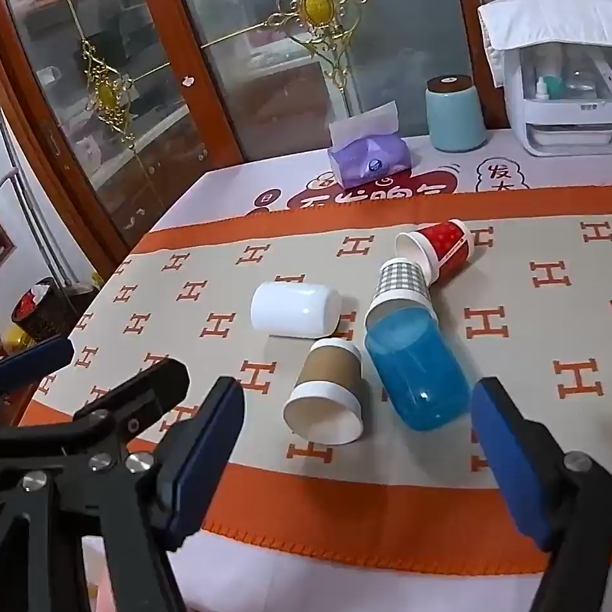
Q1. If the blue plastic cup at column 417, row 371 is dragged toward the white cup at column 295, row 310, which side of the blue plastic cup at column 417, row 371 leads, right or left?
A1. left

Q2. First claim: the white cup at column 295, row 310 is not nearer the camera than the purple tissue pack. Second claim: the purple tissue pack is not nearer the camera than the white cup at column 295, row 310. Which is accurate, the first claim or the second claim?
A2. the second claim

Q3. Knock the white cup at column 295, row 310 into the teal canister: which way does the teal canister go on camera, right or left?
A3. right

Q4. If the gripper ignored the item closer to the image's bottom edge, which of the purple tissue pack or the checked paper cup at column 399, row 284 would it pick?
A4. the purple tissue pack

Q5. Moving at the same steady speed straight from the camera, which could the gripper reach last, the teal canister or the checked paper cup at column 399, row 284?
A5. the teal canister

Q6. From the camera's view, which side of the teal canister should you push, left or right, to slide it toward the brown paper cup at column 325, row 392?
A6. right

